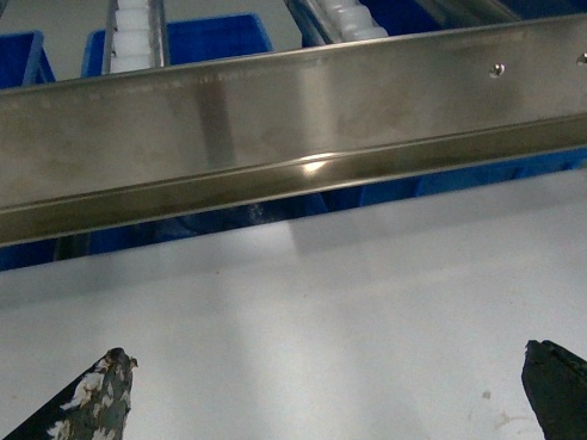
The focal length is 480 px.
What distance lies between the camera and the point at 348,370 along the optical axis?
0.322 meters

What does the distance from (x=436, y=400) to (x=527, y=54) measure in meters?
0.218

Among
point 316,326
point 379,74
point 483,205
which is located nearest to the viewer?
point 379,74

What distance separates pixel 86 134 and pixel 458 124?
0.213 metres

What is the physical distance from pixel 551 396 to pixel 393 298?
0.870 feet

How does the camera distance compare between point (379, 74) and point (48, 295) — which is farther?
point (48, 295)

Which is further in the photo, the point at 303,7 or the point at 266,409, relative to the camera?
the point at 303,7

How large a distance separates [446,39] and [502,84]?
0.054 m

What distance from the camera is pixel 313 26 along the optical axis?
0.367 m

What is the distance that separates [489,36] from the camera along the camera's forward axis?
0.258 m

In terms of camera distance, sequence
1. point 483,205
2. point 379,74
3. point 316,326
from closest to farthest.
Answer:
point 379,74 → point 316,326 → point 483,205

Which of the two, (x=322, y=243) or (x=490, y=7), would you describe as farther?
(x=322, y=243)

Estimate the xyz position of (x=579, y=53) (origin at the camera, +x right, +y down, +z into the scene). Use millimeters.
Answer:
(162, -95, 280)

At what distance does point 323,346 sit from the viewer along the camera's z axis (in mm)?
331

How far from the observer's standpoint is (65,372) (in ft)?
1.032

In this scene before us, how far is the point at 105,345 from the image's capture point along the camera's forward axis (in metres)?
0.327

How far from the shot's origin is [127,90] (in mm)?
231

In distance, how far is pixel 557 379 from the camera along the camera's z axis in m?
0.091

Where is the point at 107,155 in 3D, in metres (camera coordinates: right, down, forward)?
(-0.098, -0.034, 0.255)

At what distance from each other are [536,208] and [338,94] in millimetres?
242

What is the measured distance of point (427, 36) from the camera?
0.248 meters

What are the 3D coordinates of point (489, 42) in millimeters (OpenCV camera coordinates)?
(104, -94, 261)

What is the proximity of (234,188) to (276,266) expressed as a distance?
0.310ft
